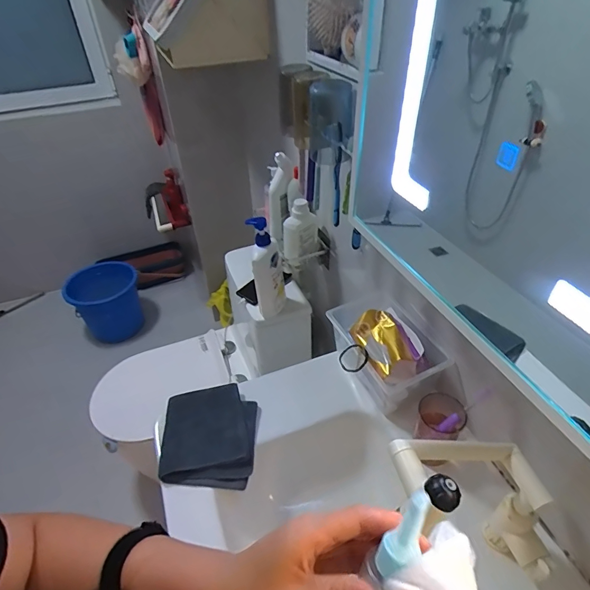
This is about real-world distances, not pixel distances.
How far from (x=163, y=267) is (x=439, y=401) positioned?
1.925 meters

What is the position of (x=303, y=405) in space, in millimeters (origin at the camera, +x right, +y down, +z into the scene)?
(16, 208, 752)

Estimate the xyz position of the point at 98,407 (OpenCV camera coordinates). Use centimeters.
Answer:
(-60.1, 34.5, 121.9)

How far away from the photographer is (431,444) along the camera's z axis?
463 millimetres

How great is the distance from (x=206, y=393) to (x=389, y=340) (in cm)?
35.0

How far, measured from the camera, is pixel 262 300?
3.353 ft

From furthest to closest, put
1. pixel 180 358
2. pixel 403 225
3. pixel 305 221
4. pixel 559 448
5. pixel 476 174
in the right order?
pixel 403 225, pixel 476 174, pixel 180 358, pixel 305 221, pixel 559 448

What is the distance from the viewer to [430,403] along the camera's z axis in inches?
24.94

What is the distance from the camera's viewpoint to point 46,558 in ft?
1.066

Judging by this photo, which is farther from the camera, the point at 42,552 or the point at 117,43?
the point at 117,43

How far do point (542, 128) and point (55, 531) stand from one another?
224.7 cm

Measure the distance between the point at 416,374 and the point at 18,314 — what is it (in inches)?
79.89

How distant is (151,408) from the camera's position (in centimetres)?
123.5

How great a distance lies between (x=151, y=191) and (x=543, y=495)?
1.969 m

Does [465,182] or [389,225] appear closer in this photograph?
[465,182]

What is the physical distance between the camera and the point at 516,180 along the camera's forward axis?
2145 mm

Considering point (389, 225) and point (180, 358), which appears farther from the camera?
point (389, 225)

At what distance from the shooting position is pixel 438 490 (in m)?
0.374

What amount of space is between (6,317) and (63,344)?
1.103ft

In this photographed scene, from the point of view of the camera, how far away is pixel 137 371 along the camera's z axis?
133.6 centimetres

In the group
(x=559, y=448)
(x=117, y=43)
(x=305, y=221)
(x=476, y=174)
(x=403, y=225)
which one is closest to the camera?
(x=559, y=448)

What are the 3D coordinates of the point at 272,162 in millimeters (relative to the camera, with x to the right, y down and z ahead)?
(-63, -373, 1124)

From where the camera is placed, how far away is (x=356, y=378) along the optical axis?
761mm
